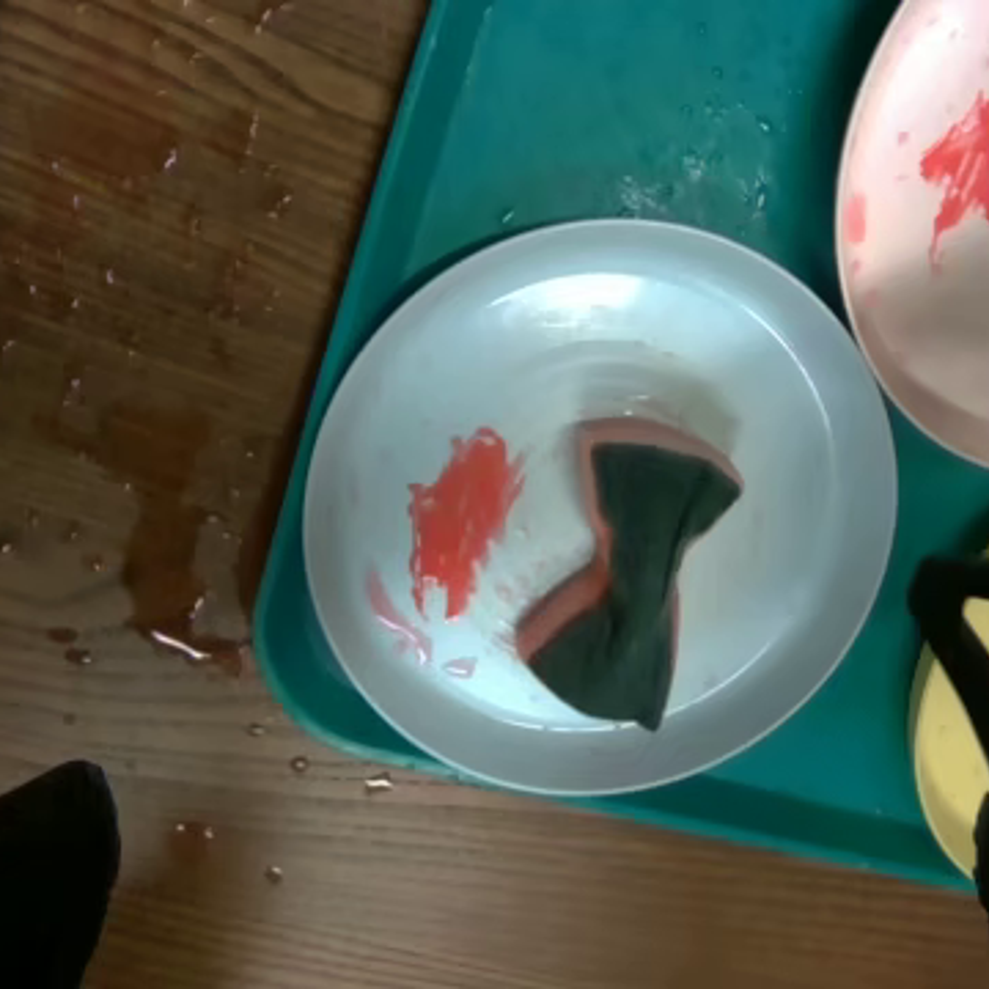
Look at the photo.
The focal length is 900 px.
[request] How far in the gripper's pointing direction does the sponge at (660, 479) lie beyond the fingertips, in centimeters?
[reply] Around 17 cm.
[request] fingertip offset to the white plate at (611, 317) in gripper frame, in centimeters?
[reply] Right: 2 cm; up: 0 cm; forward: 20 cm.
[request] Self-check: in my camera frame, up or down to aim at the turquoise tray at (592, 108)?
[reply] Up.
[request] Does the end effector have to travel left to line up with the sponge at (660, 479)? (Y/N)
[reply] N.
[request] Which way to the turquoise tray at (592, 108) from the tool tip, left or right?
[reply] Right.
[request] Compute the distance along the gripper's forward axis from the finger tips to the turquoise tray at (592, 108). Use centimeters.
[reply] Around 21 cm.
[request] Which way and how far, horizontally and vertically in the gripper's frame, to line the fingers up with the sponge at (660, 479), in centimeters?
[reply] Right: 3 cm; down: 4 cm.
